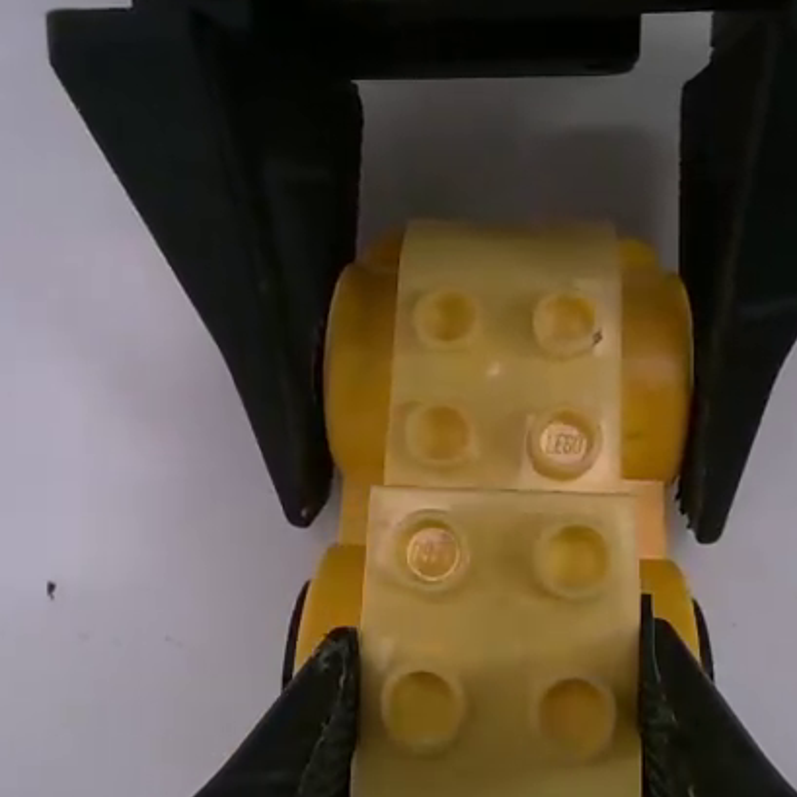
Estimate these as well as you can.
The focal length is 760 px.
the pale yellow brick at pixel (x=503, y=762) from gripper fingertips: 3.1 centimetres
